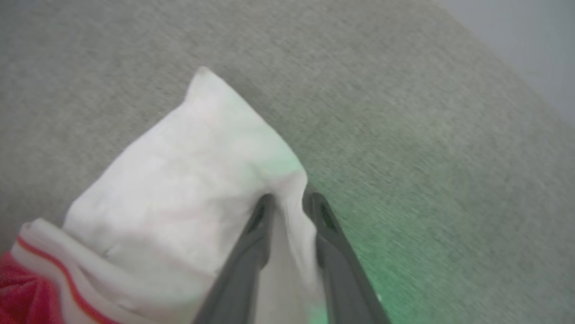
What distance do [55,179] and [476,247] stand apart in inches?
9.15

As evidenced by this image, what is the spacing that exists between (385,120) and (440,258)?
0.081m

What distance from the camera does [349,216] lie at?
11.9cm

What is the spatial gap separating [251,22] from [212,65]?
0.101 ft

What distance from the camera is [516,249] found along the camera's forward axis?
0.122 m

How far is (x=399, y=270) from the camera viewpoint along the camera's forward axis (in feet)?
0.387

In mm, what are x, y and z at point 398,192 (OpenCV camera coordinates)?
(61, 17, 121)

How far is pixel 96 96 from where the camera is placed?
114mm

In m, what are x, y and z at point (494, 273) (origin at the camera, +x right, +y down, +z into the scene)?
(0.118, 0.064, 0.120)

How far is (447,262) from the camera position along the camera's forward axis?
0.389 ft

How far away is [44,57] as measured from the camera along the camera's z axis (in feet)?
0.371

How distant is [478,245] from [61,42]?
255 millimetres

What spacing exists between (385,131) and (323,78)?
1.72 inches

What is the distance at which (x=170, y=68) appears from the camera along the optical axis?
0.115 m

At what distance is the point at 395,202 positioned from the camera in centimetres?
12.0

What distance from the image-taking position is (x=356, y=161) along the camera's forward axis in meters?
0.120

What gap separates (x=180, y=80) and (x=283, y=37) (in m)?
0.059

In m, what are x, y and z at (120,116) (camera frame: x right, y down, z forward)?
(-0.087, -0.023, 0.114)
